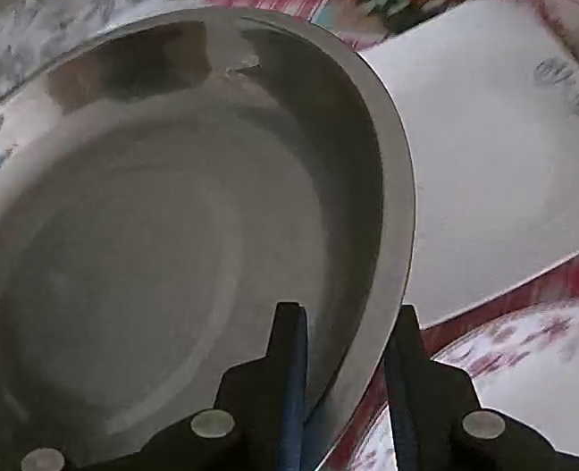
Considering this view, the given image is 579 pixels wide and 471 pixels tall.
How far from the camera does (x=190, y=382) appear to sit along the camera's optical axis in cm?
17.0

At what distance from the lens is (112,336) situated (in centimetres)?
18.9

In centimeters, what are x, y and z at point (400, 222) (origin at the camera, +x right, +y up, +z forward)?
(2.6, 0.3, 12.7)

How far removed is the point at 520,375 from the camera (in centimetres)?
20.1

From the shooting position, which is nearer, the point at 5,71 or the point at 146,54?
the point at 146,54

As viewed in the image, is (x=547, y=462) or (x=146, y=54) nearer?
(x=547, y=462)

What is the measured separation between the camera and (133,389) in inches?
6.96

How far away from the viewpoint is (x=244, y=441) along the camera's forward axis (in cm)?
8.0

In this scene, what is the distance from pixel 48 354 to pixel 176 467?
0.146 meters

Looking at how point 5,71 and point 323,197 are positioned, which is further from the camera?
point 5,71

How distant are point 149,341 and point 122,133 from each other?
0.096 m

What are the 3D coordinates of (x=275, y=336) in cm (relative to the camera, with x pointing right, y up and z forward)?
(-0.3, -2.0, 10.8)

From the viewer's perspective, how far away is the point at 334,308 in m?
0.156

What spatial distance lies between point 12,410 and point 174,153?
0.122 m

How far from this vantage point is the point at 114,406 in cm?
17.6

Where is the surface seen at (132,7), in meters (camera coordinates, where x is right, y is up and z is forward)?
(-0.155, 0.214, 0.480)

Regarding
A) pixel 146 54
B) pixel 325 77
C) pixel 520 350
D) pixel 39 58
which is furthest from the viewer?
pixel 39 58

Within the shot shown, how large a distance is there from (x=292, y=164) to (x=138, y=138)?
0.077 m

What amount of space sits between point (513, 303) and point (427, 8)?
0.692 feet

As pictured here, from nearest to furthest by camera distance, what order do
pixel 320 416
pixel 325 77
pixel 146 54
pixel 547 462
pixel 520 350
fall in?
pixel 547 462 → pixel 320 416 → pixel 325 77 → pixel 520 350 → pixel 146 54

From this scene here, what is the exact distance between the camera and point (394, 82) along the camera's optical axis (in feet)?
0.972

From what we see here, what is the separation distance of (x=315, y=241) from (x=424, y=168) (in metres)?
0.121

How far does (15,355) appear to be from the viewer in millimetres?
201
